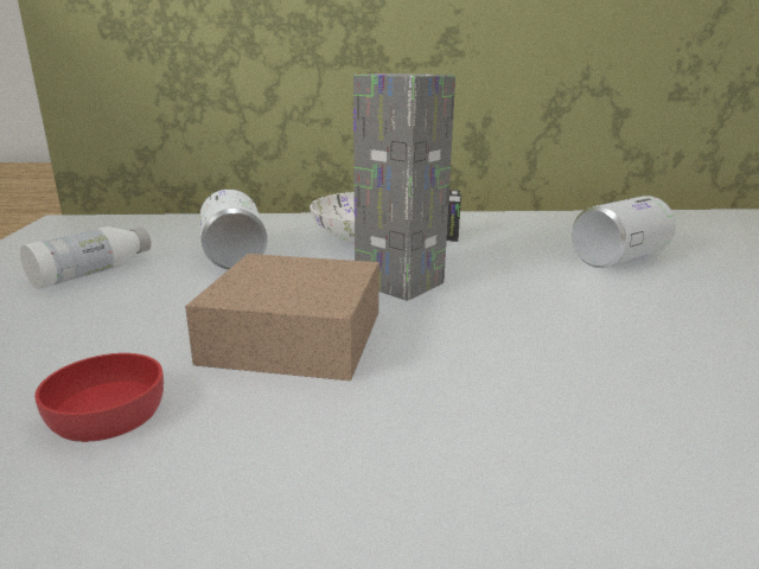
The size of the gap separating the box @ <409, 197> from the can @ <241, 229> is 0.116 m.
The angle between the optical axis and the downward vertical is 68°.
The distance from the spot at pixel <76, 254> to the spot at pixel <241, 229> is 0.175 m.
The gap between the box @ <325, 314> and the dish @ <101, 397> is 0.036 m.
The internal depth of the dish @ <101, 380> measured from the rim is 0.021 m.
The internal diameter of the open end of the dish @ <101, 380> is 0.075 m.
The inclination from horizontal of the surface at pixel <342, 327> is 90°.
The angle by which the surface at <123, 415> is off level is 85°.
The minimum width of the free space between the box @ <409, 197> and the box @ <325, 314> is 0.042 m.
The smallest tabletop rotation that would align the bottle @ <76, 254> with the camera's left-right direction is 52°.
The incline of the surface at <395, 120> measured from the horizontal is 90°.
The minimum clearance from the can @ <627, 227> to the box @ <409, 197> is 0.184 m.
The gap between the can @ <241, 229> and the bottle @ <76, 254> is 0.059 m.
